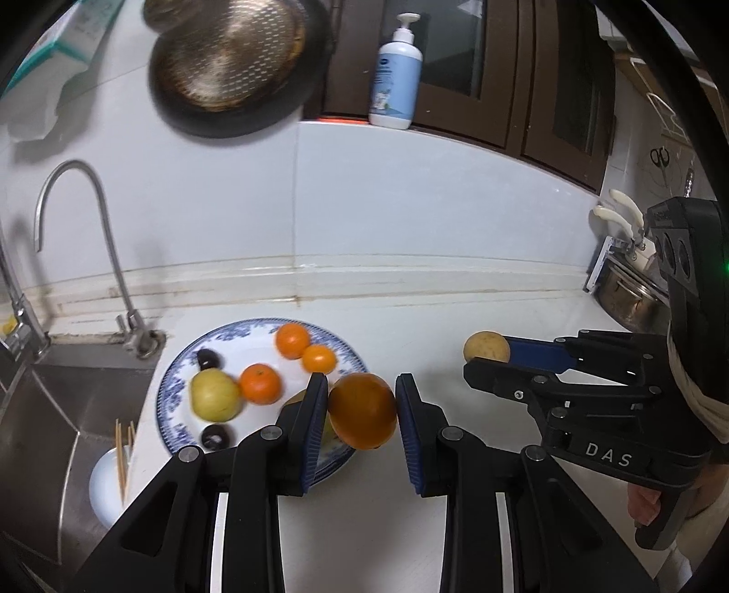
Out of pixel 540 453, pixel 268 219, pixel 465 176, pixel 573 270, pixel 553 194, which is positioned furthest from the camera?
pixel 573 270

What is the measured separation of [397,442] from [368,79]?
458 mm

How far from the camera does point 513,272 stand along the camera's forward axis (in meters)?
0.475

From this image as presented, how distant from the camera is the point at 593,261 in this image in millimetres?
548

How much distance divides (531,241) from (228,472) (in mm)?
570

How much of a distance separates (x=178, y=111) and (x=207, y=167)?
0.087 m

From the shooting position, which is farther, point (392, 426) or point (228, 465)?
point (392, 426)

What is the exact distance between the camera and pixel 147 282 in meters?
0.323

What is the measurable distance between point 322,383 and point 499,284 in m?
0.465

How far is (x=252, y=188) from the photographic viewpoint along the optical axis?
1.012 feet

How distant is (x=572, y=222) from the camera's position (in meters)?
0.458

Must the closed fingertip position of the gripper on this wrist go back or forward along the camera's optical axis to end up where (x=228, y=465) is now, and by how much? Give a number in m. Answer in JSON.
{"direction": "back", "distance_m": 0.062}

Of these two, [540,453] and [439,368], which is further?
[439,368]

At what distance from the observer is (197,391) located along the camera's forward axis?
19.8 centimetres

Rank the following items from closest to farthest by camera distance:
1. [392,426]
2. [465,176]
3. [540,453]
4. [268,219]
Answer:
[540,453] < [392,426] < [268,219] < [465,176]

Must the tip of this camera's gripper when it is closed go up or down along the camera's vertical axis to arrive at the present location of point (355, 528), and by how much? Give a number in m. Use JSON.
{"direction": "down", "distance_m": 0.127}

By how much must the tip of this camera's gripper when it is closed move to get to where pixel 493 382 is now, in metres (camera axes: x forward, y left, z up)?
(0.005, -0.071, -0.005)

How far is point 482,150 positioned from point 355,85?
210 mm

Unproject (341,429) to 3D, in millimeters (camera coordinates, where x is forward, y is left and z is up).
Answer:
(112, 9, -52)

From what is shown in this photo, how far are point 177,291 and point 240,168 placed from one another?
0.195 m

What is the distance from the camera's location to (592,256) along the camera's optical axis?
0.539 meters

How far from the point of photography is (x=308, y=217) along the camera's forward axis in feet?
1.150

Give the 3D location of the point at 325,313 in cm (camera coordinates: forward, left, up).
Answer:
(38.1, 4.9, -0.6)

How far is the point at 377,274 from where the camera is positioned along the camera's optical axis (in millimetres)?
410

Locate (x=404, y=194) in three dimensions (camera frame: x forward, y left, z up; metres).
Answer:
(0.362, -0.059, 0.158)

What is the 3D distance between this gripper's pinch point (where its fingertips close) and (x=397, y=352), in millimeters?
204

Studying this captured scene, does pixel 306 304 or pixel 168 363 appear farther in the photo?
pixel 306 304
